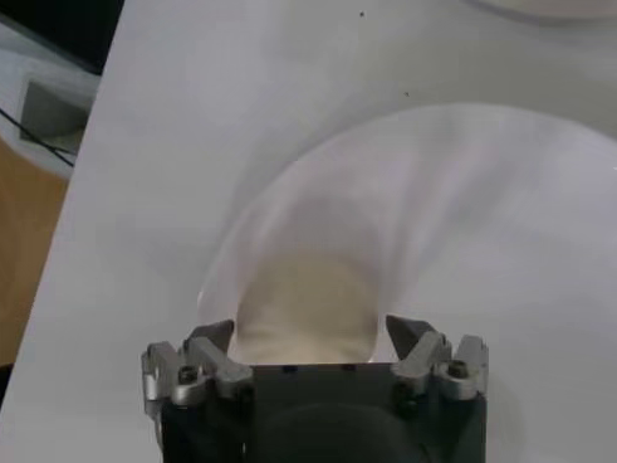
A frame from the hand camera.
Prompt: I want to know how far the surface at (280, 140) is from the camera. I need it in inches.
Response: It's about 10.7 inches away.

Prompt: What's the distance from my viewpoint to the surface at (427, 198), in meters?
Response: Approximately 0.249 meters.

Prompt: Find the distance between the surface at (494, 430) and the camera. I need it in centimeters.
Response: Its depth is about 24.5 centimeters.

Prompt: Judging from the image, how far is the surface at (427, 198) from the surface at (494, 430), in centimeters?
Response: ~14.4 centimeters

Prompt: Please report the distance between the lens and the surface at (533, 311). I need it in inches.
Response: It's about 9.7 inches away.

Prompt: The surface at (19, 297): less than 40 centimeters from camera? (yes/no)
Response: No

